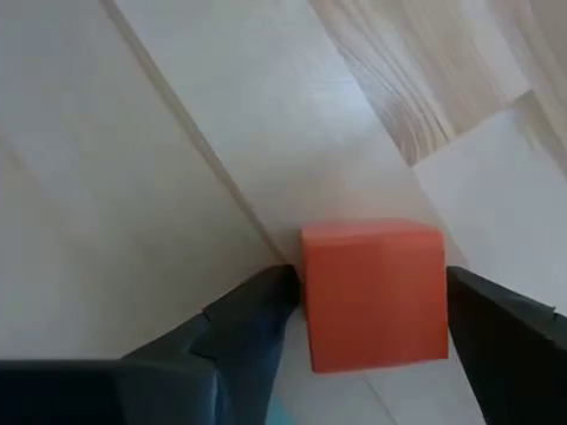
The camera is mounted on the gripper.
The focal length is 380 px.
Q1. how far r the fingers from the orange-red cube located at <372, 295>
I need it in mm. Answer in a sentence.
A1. It's 25 mm.

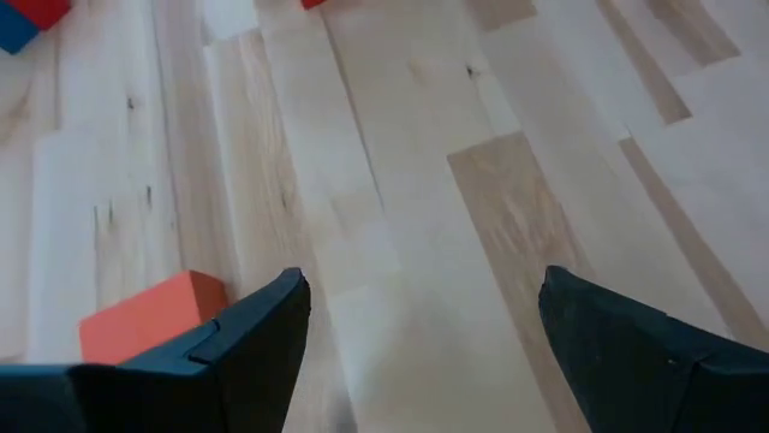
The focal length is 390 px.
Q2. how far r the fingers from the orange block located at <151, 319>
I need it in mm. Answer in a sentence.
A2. It's 143 mm.

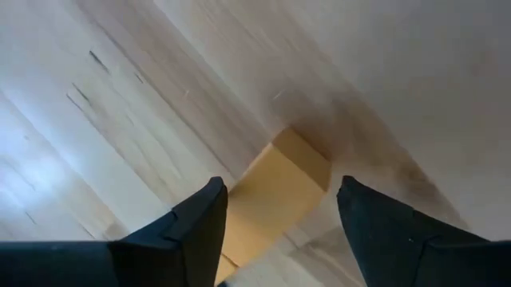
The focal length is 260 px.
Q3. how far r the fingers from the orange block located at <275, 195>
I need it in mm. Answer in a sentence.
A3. It's 4 mm.

